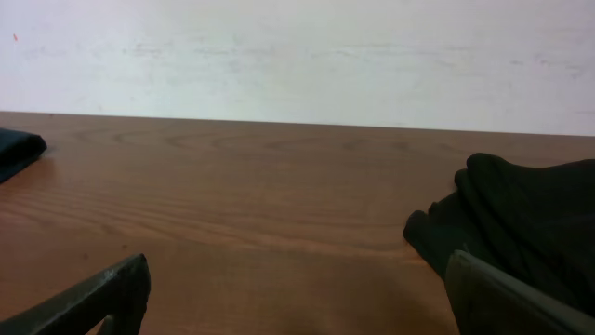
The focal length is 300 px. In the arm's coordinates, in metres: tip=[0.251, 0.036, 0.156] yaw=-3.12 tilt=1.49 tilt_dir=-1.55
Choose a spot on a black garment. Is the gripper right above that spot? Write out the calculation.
Black garment: at (515, 218)
Going straight down, the gripper lands: below the image
Offset right in the image ≈ 0.225 m
Offset up in the image ≈ 0.181 m
Image right, in the arm's axes = (cos(yaw), sin(yaw)) = (cos(-3.12), sin(-3.12)) = (-1.000, -0.022)
Image up, in the arm's axes = (-sin(yaw), cos(yaw)) = (0.022, -1.000)
Move = offset right × image right + offset up × image up = 0.225 × (-1.000, -0.022) + 0.181 × (0.022, -1.000) = (-0.221, -0.186) m
Target = tip + move = (0.251, 0.036) + (-0.221, -0.186) = (0.030, -0.150) m
Distance to move = √((-0.221)² + (-0.186)²) = 0.289 m
Lined up (within 0.02 m)? 0.289 ≥ 0.02, so no
